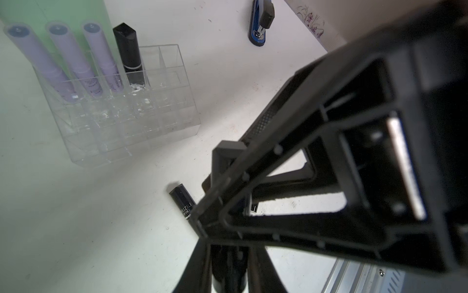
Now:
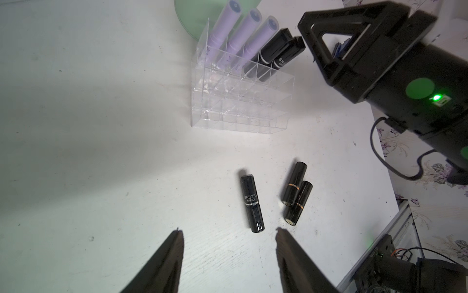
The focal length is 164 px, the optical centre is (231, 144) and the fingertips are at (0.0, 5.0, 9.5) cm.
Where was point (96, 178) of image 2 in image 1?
out of view
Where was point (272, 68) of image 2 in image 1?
[144, 69]
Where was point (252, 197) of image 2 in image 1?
[186, 208]
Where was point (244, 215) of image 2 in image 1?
[189, 228]
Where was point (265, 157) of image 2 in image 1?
[199, 156]
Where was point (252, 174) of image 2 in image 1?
[181, 184]
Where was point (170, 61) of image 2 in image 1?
[45, 113]
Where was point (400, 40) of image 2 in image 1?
out of view
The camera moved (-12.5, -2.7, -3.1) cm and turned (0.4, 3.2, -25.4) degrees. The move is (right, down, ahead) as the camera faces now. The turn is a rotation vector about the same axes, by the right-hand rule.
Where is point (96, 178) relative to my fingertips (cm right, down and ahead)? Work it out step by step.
Match in image 1: out of view, so can't triangulate
Depth by eye ≈ 16.6 cm
Right of the camera ≈ -13.6 cm
Down from the camera ≈ 3.2 cm
From the fingertips = (right, down, depth) - fingertips = (-13.6, 3.2, 16.6) - (0.0, 5.0, 9.5) = (-13.6, -1.8, 7.1) cm
Would closing now pinch that exact spot? no
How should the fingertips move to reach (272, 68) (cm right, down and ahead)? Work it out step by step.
Match in image 1: (144, 69)
Lens distortion: small
With the camera's turn undone = (144, 69) rotated by (-0.4, -3.2, 25.4) degrees = (174, 36)
Parallax in x = 174 - 272 = -98 px
Pixels from centre = 174 - 231 = -57 px
Depth = (focal length · move right - pixels from centre · move ahead) / parallax = (164 · (-12.5) - (-57) · (-3.1)) / (-98) = (-2050 - 176.7) / (-98) = -2226.7 / (-98) = 22.7 cm
Right of the camera ≈ 5.7 cm
Down from the camera ≈ -9.8 cm
From the fingertips = (right, down, depth) - fingertips = (5.7, -9.8, 22.7) - (0.0, 5.0, 9.5) = (5.7, -14.8, 13.2) cm
Would closing now pinch that exact spot? no
